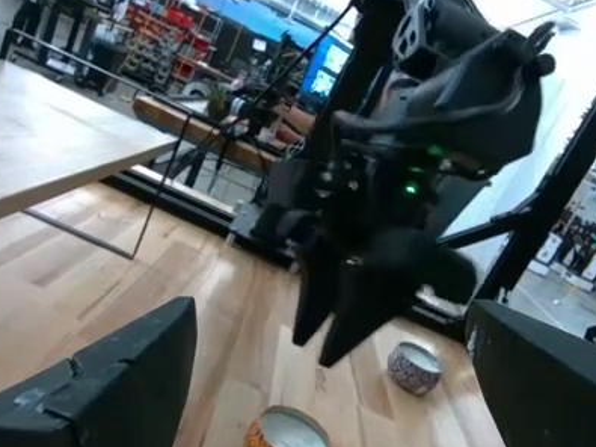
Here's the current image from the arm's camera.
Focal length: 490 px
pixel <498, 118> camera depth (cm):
28
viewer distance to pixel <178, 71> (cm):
396
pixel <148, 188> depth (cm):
78
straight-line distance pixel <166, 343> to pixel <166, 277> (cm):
50
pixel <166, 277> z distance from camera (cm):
56
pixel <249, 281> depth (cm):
65
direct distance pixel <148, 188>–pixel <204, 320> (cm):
35
